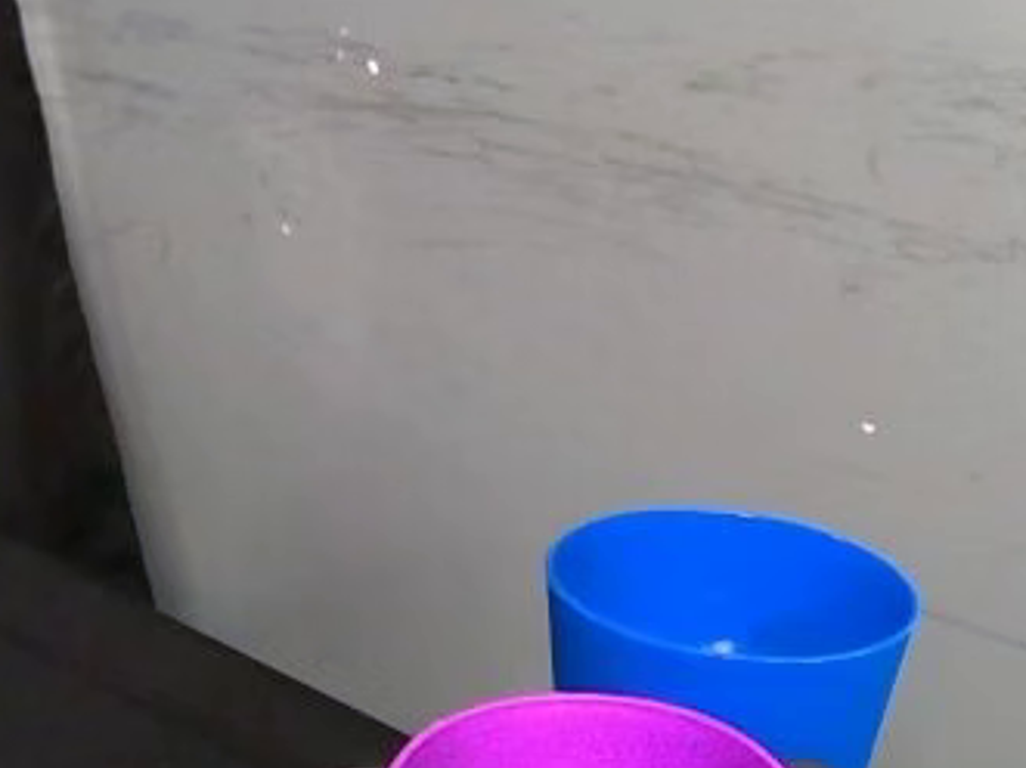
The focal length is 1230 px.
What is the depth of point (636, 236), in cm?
63.5
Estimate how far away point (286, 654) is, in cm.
97.6
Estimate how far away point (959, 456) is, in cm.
56.5
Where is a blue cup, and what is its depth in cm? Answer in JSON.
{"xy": [757, 620], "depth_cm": 24.4}
